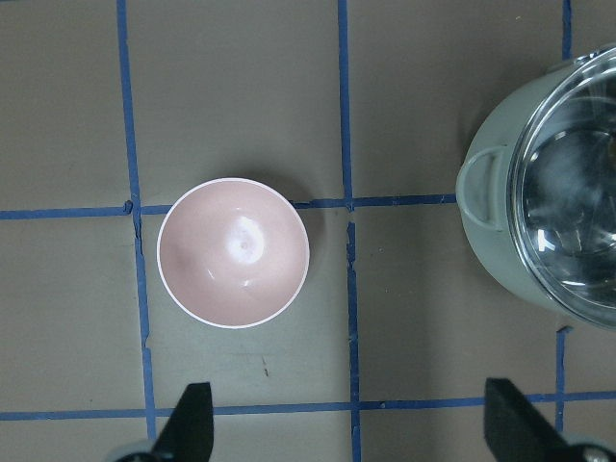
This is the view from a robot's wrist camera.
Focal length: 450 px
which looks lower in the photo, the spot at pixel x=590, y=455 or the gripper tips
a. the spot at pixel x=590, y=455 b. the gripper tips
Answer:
a. the spot at pixel x=590, y=455
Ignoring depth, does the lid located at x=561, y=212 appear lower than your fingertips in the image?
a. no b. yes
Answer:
a. no
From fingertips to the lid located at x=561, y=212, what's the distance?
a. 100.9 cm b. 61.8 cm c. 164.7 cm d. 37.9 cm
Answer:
d. 37.9 cm
